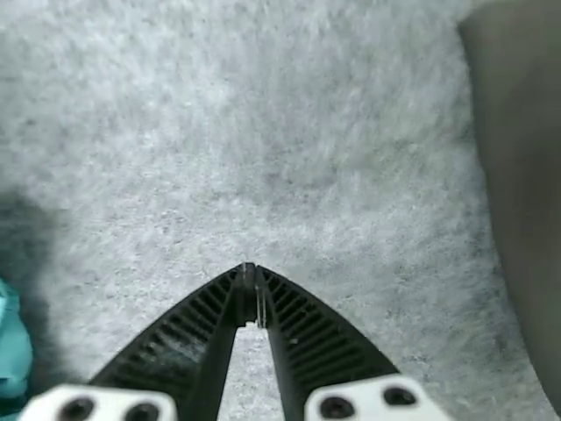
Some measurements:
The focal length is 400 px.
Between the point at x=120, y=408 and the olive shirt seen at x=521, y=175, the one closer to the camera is the point at x=120, y=408.
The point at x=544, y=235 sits 0.142 meters from the camera.
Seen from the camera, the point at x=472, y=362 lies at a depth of 0.168 meters.
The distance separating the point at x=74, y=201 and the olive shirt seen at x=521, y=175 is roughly 0.155 meters.
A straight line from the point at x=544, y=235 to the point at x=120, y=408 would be 0.145 meters long.
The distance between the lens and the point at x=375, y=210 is 0.142 meters.
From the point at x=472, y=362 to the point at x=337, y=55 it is 0.136 meters.
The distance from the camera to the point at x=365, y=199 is 0.140 meters.
